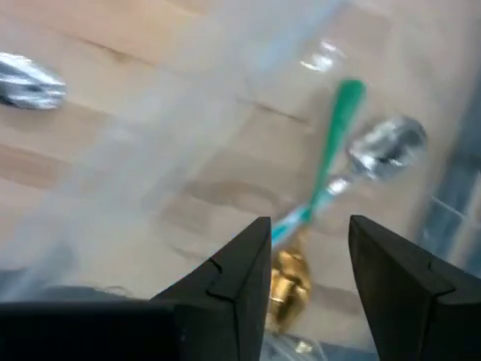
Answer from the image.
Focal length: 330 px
<question>fingertips to the green handle @ (351,90), full move in tool frame pls</question>
<answer>4.0 centimeters right, 3.1 centimeters up, 16.9 centimeters forward</answer>
<question>How far do I need to slide sideways to line up with the spoon @ (386,149)?</question>
<answer>7.1 centimeters right</answer>
<question>If the hand keeps moving straight where it points, how far until the fingertips are level with the spoon @ (386,149)?</question>
<answer>16.4 centimeters</answer>
